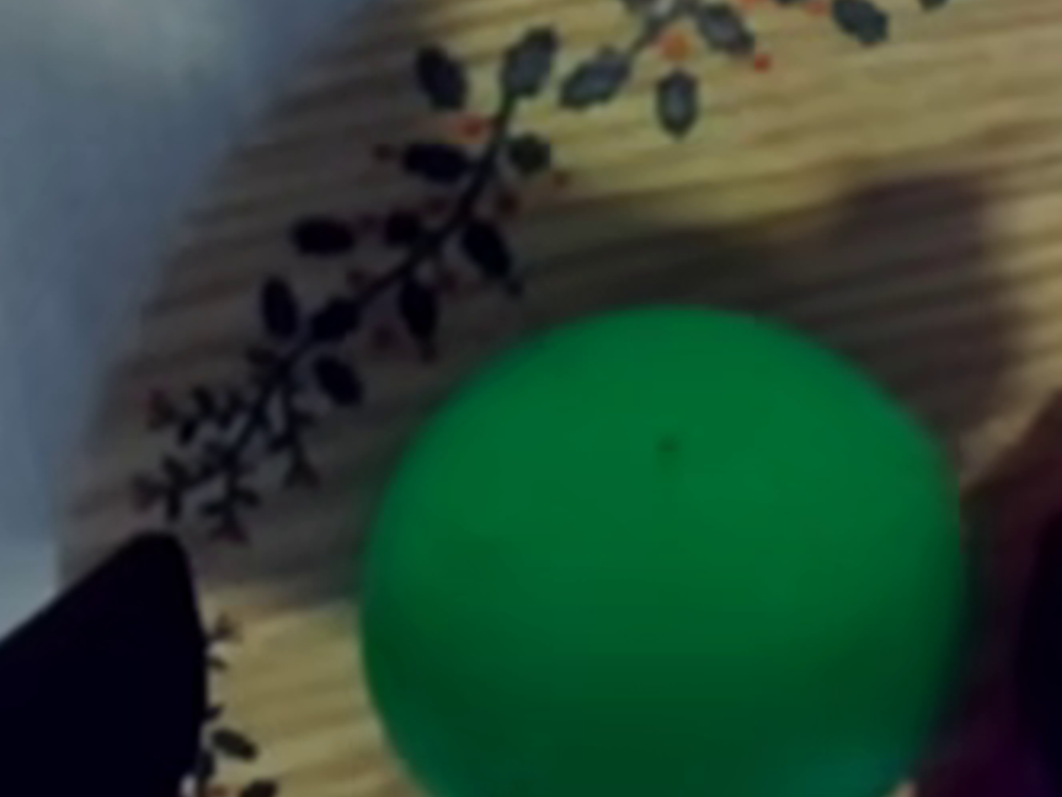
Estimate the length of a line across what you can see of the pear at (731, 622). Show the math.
Real size ≈ 6.7 cm
Opposite edges: (378, 505), (943, 693)
Size in the image = √((943 − 378)² + (693 − 505)²) = 595 px
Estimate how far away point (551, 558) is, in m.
0.129
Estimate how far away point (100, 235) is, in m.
0.163
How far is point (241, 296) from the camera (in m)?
0.155
